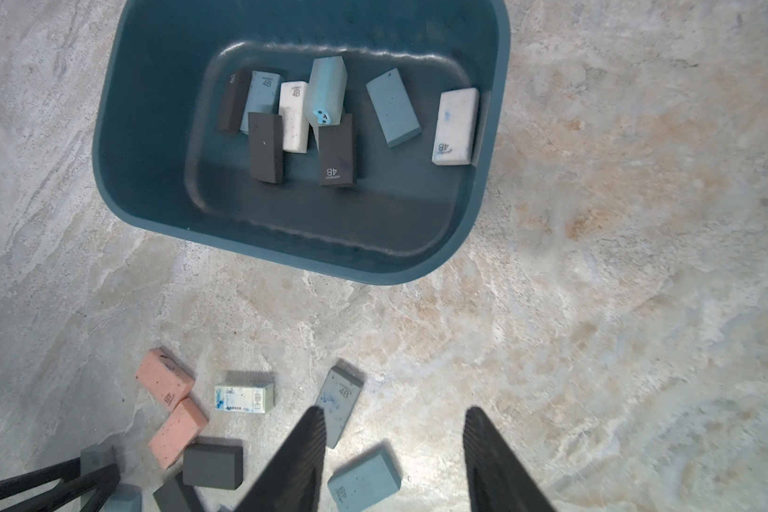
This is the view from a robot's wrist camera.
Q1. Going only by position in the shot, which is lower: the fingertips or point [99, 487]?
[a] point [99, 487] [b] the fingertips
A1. [a]

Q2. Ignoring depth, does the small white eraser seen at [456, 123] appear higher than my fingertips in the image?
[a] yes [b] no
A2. [a]

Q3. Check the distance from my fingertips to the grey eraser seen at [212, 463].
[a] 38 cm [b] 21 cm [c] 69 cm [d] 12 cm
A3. [b]

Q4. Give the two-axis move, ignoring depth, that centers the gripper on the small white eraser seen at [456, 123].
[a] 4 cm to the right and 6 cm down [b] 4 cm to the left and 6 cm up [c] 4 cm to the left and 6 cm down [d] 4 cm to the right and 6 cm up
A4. [d]

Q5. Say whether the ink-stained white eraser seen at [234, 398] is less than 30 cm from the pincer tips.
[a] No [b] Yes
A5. [b]

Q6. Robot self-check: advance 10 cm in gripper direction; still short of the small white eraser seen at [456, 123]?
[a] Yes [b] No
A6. [a]

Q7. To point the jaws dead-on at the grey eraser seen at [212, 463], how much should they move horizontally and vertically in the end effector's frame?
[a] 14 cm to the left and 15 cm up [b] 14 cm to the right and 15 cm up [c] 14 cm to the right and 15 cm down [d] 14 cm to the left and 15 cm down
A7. [d]

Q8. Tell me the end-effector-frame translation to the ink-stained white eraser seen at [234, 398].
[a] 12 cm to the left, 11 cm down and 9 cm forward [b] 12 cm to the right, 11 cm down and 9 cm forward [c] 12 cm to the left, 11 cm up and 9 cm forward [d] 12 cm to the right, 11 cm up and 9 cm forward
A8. [a]

